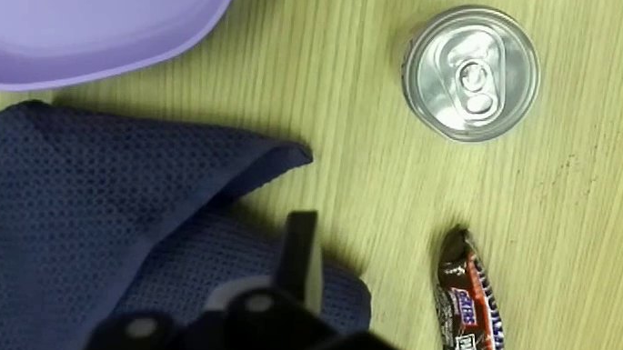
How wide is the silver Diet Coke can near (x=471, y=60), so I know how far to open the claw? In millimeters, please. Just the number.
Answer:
52
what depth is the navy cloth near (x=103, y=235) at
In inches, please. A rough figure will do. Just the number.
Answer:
13
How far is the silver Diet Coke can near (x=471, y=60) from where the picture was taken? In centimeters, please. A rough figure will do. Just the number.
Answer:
26
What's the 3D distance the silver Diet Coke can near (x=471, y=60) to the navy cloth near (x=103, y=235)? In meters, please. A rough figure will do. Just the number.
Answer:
0.21
